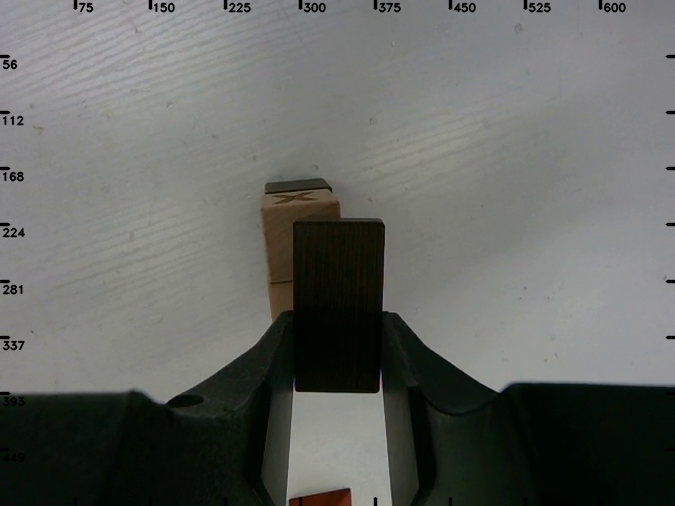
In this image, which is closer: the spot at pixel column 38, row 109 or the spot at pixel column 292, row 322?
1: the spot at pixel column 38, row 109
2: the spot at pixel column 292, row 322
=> 2
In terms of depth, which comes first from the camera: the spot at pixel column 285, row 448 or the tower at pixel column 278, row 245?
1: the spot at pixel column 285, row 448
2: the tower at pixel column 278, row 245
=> 1
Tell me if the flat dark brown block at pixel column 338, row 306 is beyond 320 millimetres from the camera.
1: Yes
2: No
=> 2
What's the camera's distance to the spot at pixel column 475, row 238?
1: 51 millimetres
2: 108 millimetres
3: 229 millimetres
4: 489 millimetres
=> 3
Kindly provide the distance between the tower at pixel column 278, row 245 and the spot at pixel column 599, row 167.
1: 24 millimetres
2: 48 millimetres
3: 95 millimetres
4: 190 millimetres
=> 4
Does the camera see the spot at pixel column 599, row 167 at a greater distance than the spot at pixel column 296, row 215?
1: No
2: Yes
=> 2
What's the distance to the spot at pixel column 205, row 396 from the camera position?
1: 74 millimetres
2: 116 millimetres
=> 1
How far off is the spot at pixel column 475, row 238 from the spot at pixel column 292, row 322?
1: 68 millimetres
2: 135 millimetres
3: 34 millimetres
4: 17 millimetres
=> 2
